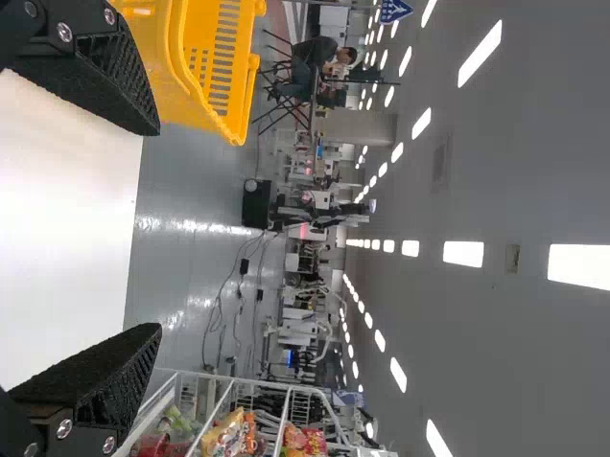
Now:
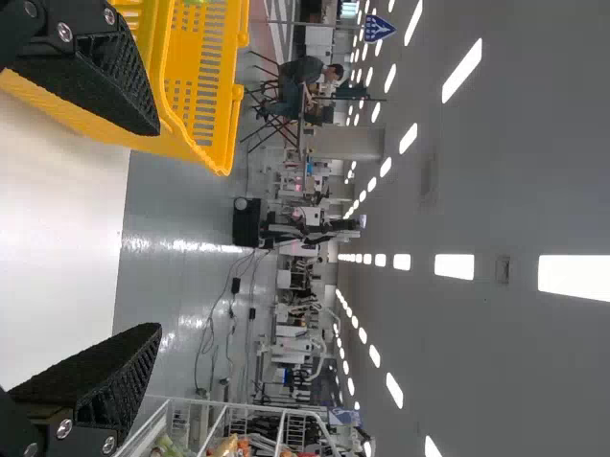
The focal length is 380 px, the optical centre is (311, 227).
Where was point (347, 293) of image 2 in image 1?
[354, 278]
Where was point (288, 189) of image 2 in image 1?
[298, 172]
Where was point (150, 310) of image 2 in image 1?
[160, 287]
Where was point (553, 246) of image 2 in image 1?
[566, 235]
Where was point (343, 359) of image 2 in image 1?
[349, 343]
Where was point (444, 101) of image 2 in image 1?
[460, 84]
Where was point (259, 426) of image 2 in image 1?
[264, 404]
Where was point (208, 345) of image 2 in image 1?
[216, 324]
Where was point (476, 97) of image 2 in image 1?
[493, 81]
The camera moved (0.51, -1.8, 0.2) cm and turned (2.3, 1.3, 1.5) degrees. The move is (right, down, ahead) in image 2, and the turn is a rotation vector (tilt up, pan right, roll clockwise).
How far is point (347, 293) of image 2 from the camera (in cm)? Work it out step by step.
In image 1: (354, 278)
Lens distortion: small
Without the rotation = (354, 278) rotated by (-2.3, -1.3, -1.5) degrees = (347, 292)
Shift in y = 292 - 293 = -1 px, too small to triangulate
Estimated depth ~ 910.2 cm
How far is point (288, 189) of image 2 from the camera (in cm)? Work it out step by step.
In image 1: (298, 172)
Lens distortion: small
Without the rotation = (298, 172) rotated by (-2.3, -1.3, -1.5) degrees = (288, 188)
Shift in y = 188 - 189 = -1 px, too small to triangulate
Estimated depth ~ 772.4 cm
